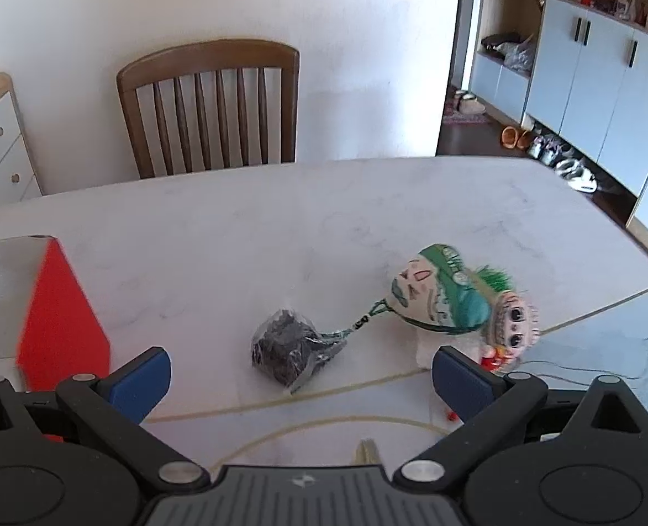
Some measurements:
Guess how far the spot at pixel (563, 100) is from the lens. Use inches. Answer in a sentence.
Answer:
Measured from the camera, the spot at pixel (563, 100) is 76.2 in away.
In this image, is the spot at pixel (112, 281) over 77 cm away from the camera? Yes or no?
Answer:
No
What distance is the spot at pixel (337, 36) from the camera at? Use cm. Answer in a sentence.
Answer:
From the viewpoint of this photo, the spot at pixel (337, 36) is 99.6 cm away.
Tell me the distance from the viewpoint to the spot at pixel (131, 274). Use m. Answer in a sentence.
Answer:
From the viewpoint of this photo, the spot at pixel (131, 274) is 0.334 m away.
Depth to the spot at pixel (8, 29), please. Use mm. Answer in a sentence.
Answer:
Seen from the camera, the spot at pixel (8, 29) lies at a depth of 679 mm.
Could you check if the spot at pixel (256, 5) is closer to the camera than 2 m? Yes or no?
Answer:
Yes
